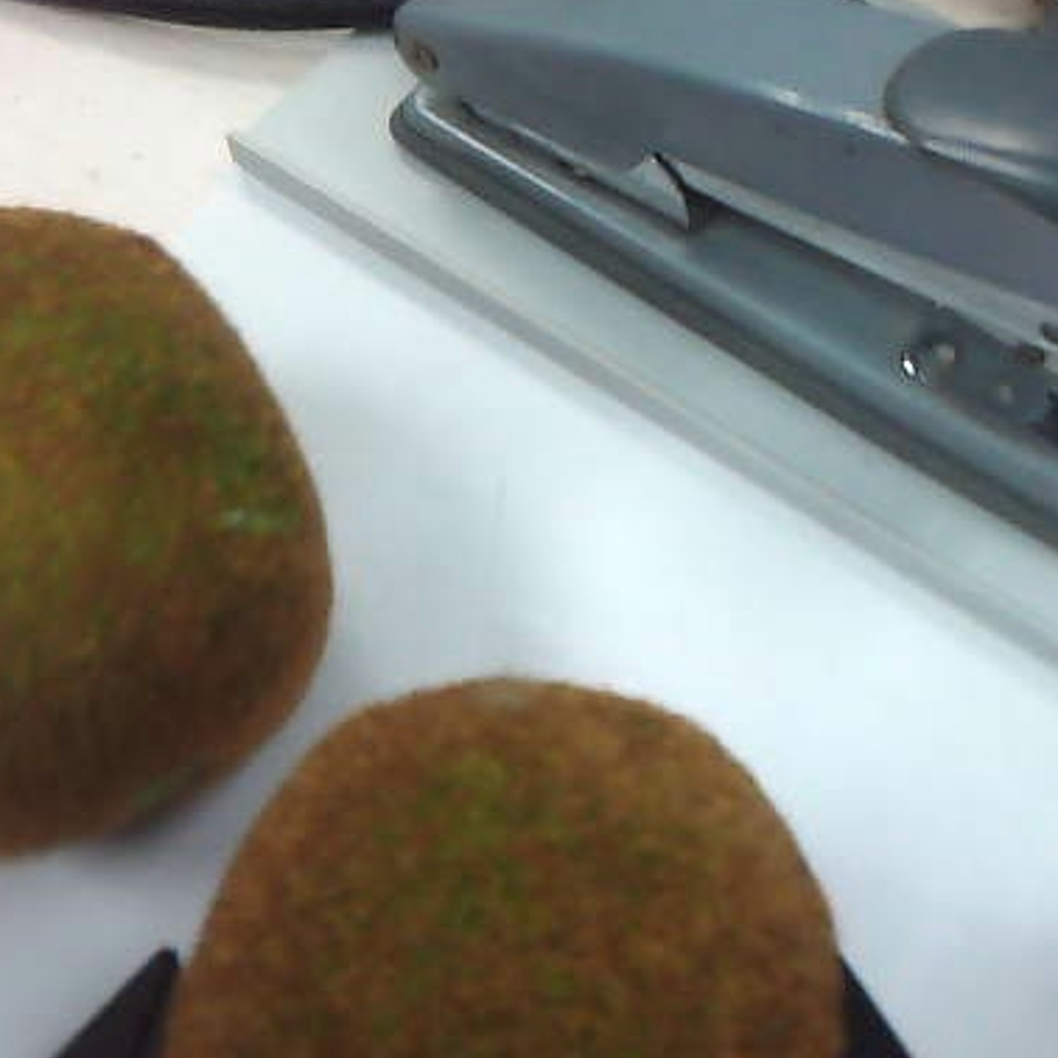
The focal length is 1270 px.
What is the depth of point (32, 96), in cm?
20.7
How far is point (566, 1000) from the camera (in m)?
0.078
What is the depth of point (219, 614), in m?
0.128
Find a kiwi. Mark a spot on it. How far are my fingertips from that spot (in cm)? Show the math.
Where the fingertips would meet: at (493, 967), depth ≈ 9.6 cm
Kiwi: at (499, 927), depth ≈ 8.0 cm
Forward = object depth − fingertip depth = 8.0 − 9.6 = -1.6 cm
Right of the fingertips ≈ 0.2 cm
Down from the fingertips ≈ -0.8 cm
Distance = √(forward² + right² + down²) = √((-1.6)² + 0.2² + (-0.8)²) = 1.8 cm
